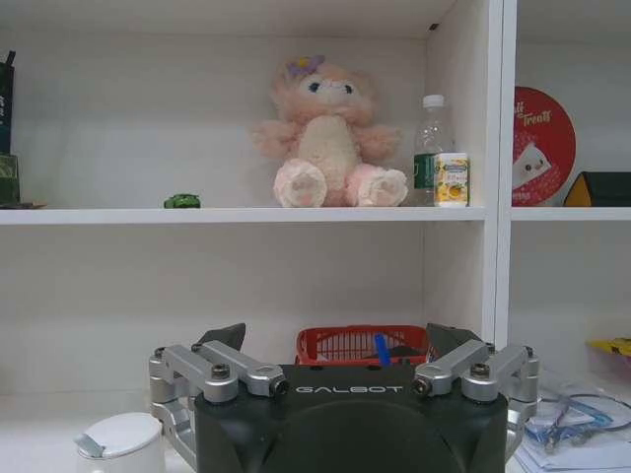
Depth reading at the white cup at pixel 120,441 in cm? Leave out the unit.
41.6

what depth is the red basket at pixel 363,344 at
Measure in cm. Leave out the unit.
76.7

I'd like the distance from the camera to the pink plush bear at pixel 328,138. Measure in cm. Leave out the unit.
62.5

